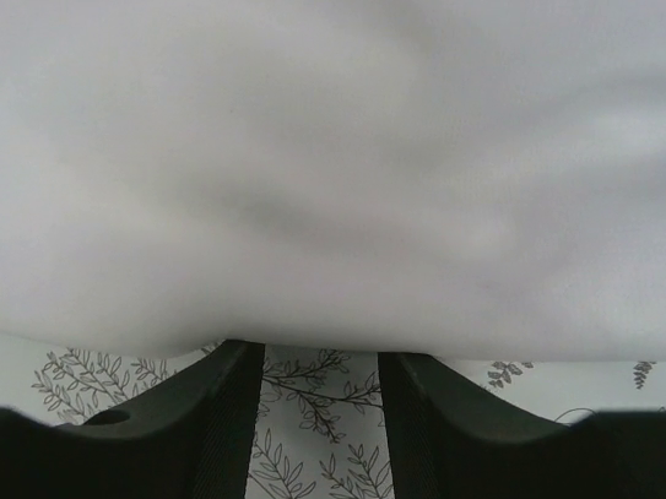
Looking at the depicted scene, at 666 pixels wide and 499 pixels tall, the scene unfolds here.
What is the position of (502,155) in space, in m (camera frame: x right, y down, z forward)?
(0.048, -0.027, 0.137)

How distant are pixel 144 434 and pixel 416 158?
10.4 centimetres

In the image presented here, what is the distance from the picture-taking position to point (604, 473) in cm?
3.3

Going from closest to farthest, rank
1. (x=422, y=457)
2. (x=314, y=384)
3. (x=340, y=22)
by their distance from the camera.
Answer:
(x=422, y=457) < (x=340, y=22) < (x=314, y=384)

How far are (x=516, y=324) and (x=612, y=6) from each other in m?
0.090

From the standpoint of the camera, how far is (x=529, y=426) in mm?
71

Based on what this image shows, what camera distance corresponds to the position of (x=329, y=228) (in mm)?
142

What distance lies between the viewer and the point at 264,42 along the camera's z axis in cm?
13.4

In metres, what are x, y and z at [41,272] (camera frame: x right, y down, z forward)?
(-0.089, 0.007, 0.145)

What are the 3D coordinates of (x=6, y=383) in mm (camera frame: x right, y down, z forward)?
(-113, 46, 162)

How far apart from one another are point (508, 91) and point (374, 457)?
12.0 cm

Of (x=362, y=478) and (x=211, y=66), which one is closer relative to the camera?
(x=211, y=66)

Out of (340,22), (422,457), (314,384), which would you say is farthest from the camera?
(314,384)

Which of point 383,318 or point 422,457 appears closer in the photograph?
point 422,457

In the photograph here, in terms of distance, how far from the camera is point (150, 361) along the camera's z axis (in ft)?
0.516

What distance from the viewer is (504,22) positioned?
13.1 cm

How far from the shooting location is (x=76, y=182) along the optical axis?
143 millimetres

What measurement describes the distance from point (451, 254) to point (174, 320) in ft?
0.282

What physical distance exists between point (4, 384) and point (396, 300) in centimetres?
13.8

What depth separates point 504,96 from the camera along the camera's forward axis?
5.27 inches

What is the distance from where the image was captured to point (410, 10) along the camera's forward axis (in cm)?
13.1

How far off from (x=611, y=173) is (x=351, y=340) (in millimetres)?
88

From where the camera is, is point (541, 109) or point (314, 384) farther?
point (314, 384)
